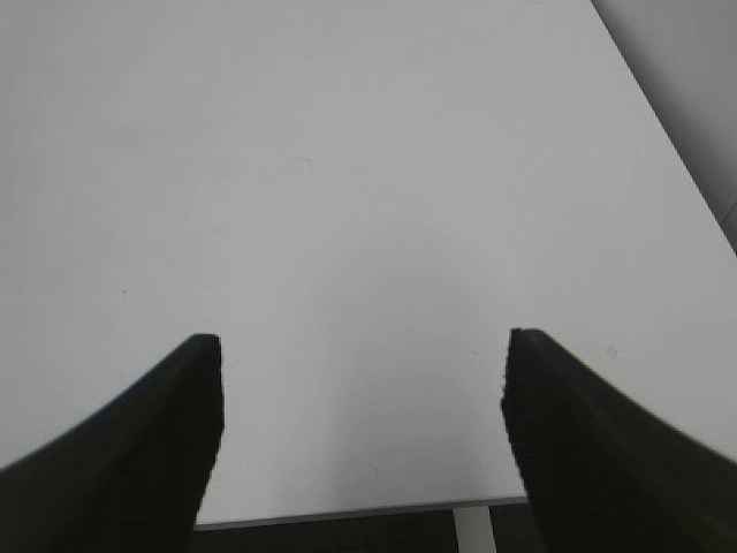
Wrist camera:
Input: Is the table at (344, 173) in excess of 30 inches from the lens?
Output: No.
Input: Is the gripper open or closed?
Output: The gripper is open, with a wide gap between its two fingers.
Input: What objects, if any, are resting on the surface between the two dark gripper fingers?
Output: None, it's empty
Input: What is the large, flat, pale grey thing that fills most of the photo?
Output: It looks like a bare tabletop.
